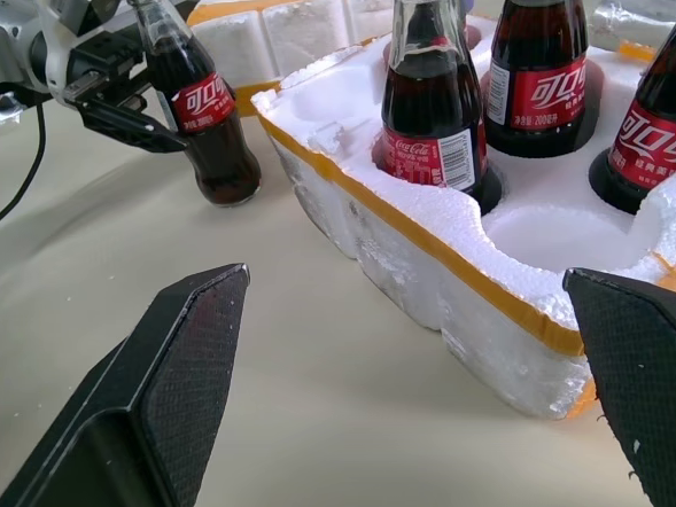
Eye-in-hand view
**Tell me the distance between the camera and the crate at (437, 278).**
About 0.206 m.

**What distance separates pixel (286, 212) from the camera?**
About 0.366 m.

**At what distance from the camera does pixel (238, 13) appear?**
About 0.430 m.

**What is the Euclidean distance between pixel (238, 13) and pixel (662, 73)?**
About 0.374 m.

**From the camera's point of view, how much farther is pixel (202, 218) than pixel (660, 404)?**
About 0.312 m.

